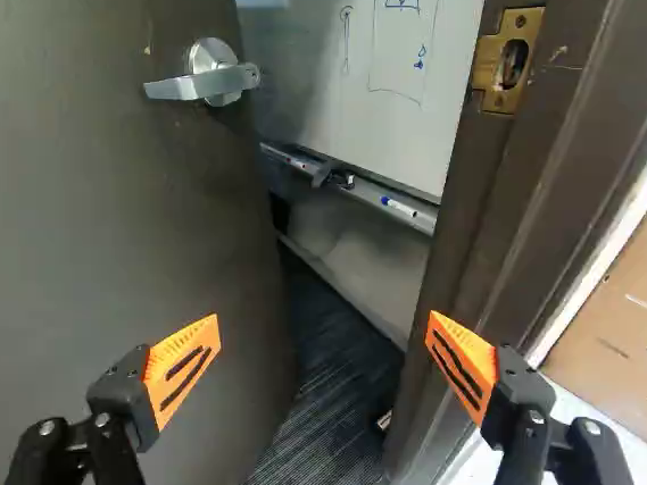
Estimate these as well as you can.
Prompt: Quick check: how far is pixel [564, 224] from pixel [474, 406] (cm)?
Response: Around 18.2 cm.

Prompt: Measured from the camera, is pixel [474, 406] farther than pixel [573, 98]?
Response: Nope.

Prompt: What's the depth to pixel [564, 224] (cm)?
Response: Around 22.2 cm.

Prompt: Which of pixel [266, 462] and pixel [504, 462] is at the greater distance from the camera?
Response: Pixel [266, 462].

Prompt: depth from camera for pixel [590, 343]
Report lengths in cm.
Response: Around 87.6 cm.

Prompt: Under 55 cm from the camera, pixel [54, 356]?
Response: Yep.

Prompt: how far between pixel [573, 98] and pixel [504, 462]
Report lengths in cm.
Response: Around 22.9 cm.

